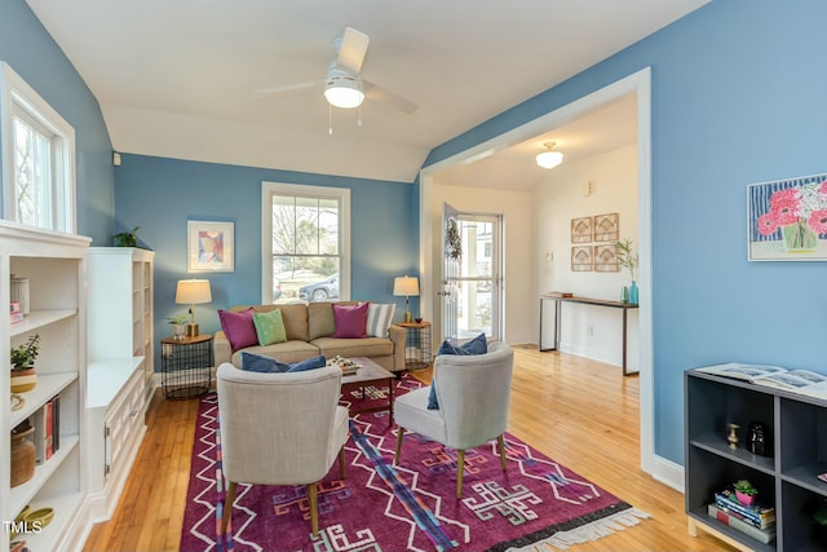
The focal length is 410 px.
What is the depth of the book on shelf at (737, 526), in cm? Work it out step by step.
Endpoints: (707, 511), (773, 538)
Real size ≈ 33.4 cm
Size in pixels = √((773 - 707)² + (538 - 511)²) = 71 px
Distance from the camera = focal length · real size / size in pixels = 410 · 33.4 / 71 = 192.9 cm
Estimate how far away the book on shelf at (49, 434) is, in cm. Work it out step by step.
Endpoints: (50, 402), (50, 458)
Real size ≈ 24.4 cm
Size in pixels = 458 - 402 = 56 px
Distance from the camera = focal length · real size / size in pixels = 410 · 24.4 / 56 = 178.6 cm
